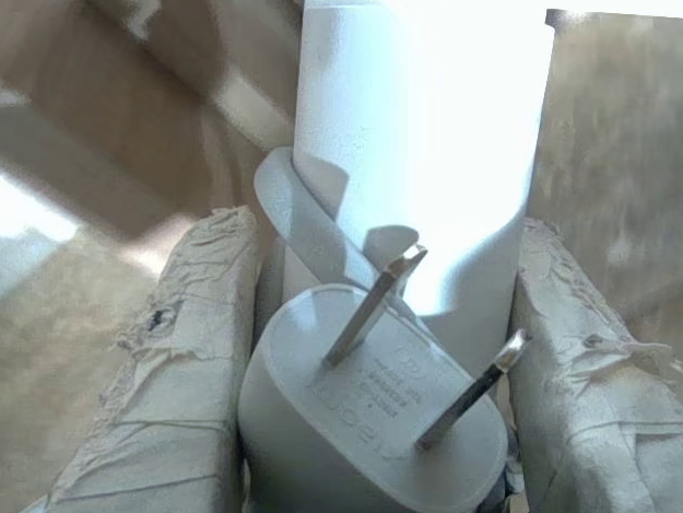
Operator: What's the 3D distance the point at <239, 139> to the point at <131, 112>?
Robot: I get 5.5 cm.
Operator: Please tell me the depth of the point at <42, 141> as seen from the camera.
Robot: I'd estimate 19.7 cm.
Operator: Is the point at <2, 33> more in the foreground than the point at <272, 130>? (yes/no)
Robot: Yes
Operator: I'd like the distance from the camera to the point at <131, 112>.
Robot: 22.8 cm from the camera.
Operator: Based on this photo, what's the distance between the point at <272, 130> and the point at <2, 33>?
Robot: Straight line: 10.8 cm.
Operator: Is the point at <10, 71> less than 10 cm from the camera? (yes/no)
Robot: No
